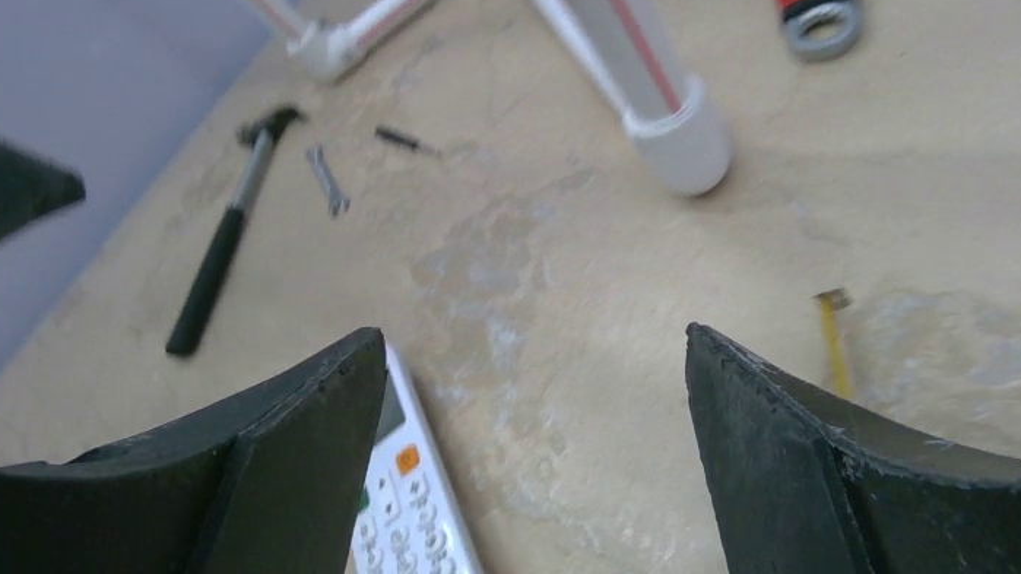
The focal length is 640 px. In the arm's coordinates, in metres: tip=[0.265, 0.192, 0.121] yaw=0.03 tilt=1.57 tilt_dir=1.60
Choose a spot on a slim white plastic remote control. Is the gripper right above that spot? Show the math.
Slim white plastic remote control: pixel (411, 533)
Where the gripper would land: (696, 486)
Error right in the image ≈ -0.101 m
Error up in the image ≈ -0.004 m
Image right, in the arm's axes = (cos(yaw), sin(yaw)) = (cos(0.03), sin(0.03)) = (1.000, 0.030)
Image up, in the arm's axes = (-sin(yaw), cos(yaw)) = (-0.030, 1.000)
Move = error right × image right + error up × image up = -0.101 × (1.000, 0.030) + (-0.004) × (-0.030, 1.000) = (-0.101, -0.007) m
New position = tip + move = (0.265, 0.192) + (-0.101, -0.007) = (0.164, 0.185) m
Length of the move = √((-0.101)² + (-0.007)²) = 0.101 m
Lined up (within 0.02 m)? 0.101 ≥ 0.02, so no
